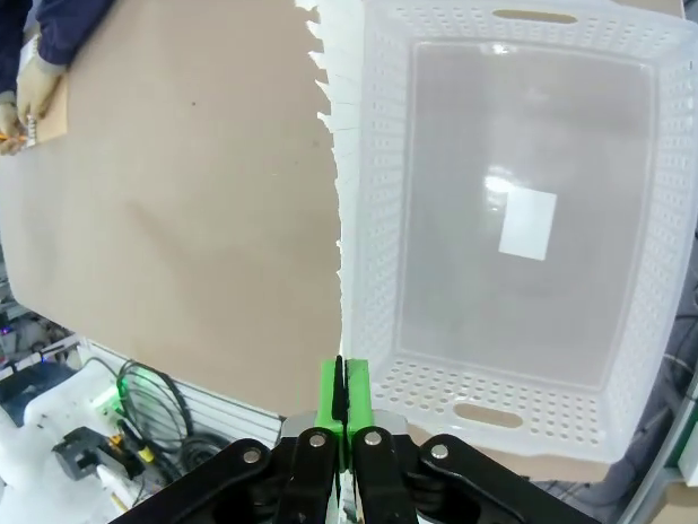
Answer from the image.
- I wonder if the basket at pixel column 659, row 277 is further away from the camera than the point at column 137, row 236.
- no
- Depth check: which is nearer the camera, the point at column 11, row 267 or the point at column 515, row 101?
- the point at column 515, row 101
- Estimate the distance from the camera to the point at column 644, row 374. [cm]
- 20.8 centimeters
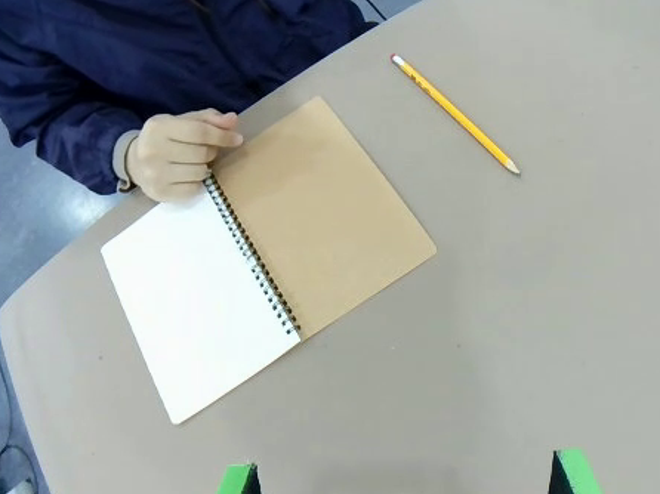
- I wonder if the point at column 645, row 487 is further away from the camera than the point at column 392, row 188.
- no
- Depth check: which is nearer the camera, the point at column 521, row 348 or the point at column 58, row 444?
- the point at column 521, row 348
- Estimate the distance from the camera to the spiral notebook at pixel column 329, row 218. [cm]
- 47.5 centimeters
